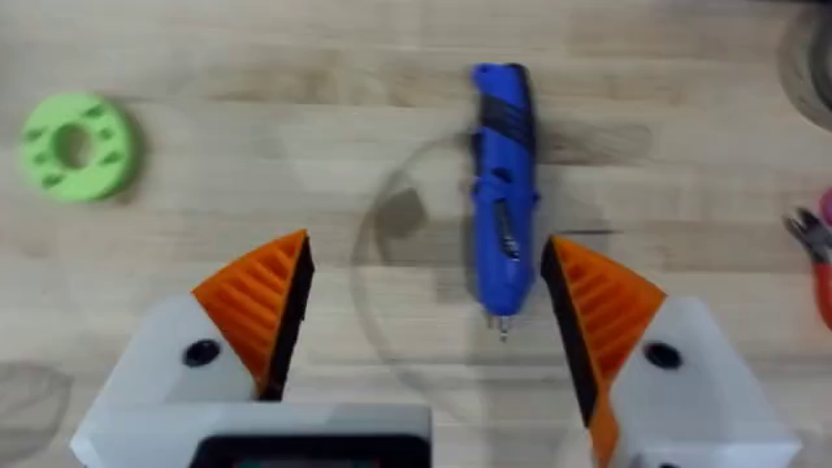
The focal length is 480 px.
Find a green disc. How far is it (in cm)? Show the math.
Pixel: (70, 112)
Endpoints: (22, 147), (133, 147)
Span in the image = 133 - 22 = 111 px
Real span ≈ 9.1 cm
Distance = focal length * real span / span in the image = 480 * 9.1 / 111 = 39.4 cm
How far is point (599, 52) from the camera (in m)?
0.40
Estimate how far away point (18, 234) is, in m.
0.42
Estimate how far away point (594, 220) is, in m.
0.41
